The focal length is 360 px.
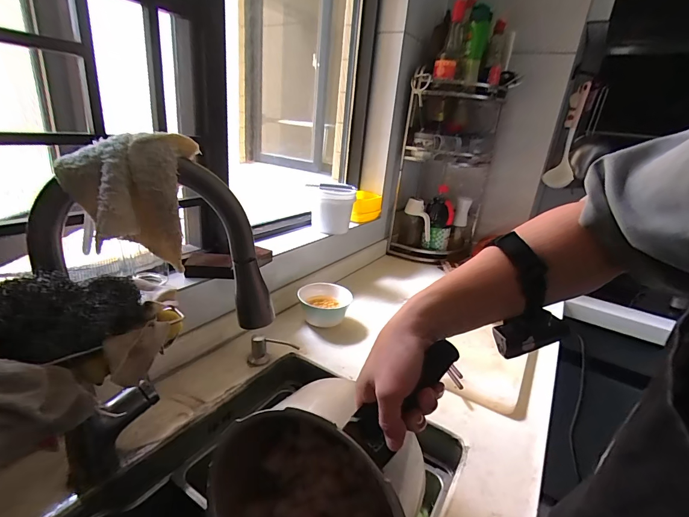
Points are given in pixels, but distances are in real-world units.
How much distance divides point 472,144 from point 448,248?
36.7cm

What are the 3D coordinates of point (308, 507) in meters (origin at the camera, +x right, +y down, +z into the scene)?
(-0.045, 0.310, 0.447)

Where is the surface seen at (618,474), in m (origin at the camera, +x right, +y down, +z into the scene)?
(0.115, 0.090, 0.150)

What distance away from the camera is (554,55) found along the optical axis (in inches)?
44.35

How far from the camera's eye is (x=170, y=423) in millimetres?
557

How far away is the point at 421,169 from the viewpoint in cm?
130.8

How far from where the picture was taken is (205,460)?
22.93 inches

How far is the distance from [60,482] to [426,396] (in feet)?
1.53

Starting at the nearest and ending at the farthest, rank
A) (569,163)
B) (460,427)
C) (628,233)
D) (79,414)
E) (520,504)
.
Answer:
(628,233), (79,414), (520,504), (460,427), (569,163)

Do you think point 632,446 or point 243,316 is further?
point 243,316

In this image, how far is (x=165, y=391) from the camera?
0.61 m

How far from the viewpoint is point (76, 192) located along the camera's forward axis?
1.085 ft

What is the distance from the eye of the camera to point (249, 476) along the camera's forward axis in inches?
19.01

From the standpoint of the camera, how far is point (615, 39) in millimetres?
1124

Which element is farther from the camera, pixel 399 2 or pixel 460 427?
pixel 399 2

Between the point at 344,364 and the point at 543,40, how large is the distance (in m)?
1.17

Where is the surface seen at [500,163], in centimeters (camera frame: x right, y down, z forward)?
(54.1, -32.9, 124.5)

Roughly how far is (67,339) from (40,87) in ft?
2.08

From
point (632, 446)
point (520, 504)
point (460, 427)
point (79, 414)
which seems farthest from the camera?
point (460, 427)

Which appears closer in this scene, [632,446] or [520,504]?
[632,446]

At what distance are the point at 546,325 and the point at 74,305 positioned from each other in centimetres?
44.1

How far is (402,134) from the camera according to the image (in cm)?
124.6

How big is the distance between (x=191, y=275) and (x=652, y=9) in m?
1.50
